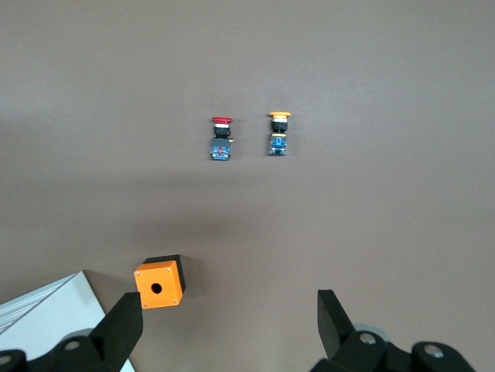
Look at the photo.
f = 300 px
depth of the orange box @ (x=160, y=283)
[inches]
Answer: 21.8 inches
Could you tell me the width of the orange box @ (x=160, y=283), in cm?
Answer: 8.8 centimeters
